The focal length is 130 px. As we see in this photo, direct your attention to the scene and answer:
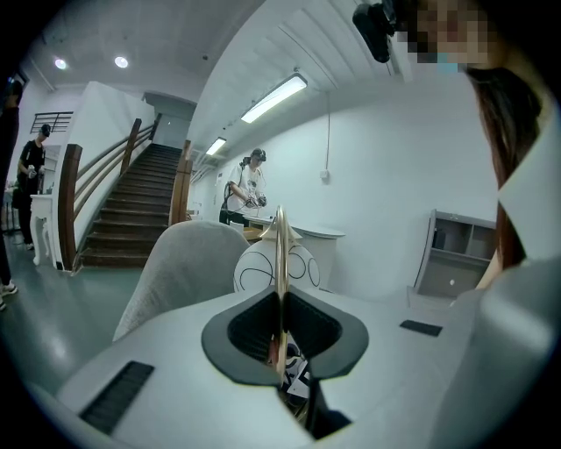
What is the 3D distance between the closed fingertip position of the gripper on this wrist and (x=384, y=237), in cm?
121.6

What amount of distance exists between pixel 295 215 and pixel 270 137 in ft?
5.17

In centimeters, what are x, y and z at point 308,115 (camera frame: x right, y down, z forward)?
(41.7, -151.2, 156.1)

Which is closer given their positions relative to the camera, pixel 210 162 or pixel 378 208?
pixel 378 208

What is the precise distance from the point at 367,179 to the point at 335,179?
0.33m

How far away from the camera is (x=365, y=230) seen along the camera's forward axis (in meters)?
1.06

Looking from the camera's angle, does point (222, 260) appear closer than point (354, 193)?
Yes

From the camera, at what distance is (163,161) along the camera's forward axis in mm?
2552

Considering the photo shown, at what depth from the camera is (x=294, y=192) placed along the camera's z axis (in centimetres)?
169.7

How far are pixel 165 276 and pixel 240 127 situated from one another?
315.5 centimetres

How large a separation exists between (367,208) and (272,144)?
1854mm

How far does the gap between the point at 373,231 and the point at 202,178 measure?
5948mm

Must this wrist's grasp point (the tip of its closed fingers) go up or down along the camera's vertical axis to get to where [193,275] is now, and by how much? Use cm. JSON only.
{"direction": "down", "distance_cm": 9.0}

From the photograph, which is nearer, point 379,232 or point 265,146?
point 379,232

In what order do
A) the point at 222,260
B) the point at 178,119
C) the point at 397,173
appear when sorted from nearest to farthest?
the point at 222,260 → the point at 397,173 → the point at 178,119

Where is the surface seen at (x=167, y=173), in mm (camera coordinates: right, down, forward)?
(-2548, -1121, 2428)

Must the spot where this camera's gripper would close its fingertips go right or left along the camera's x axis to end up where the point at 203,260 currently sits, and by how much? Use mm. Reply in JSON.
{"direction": "left", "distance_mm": 217}

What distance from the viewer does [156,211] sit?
1.76 m

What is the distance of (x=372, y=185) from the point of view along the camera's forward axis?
1.03 meters

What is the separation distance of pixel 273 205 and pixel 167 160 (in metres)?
3.15

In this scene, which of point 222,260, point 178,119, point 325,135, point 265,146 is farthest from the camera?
point 178,119

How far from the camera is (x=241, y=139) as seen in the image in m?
3.00

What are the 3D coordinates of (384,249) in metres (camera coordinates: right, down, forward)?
(0.891, 0.234, 0.935)

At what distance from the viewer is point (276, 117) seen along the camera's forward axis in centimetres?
206.3

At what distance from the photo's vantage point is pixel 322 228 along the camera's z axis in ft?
3.71

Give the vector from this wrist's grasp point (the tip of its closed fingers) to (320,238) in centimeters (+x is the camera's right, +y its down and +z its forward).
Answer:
(28.9, 6.3, 80.7)

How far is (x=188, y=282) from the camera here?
0.29 metres
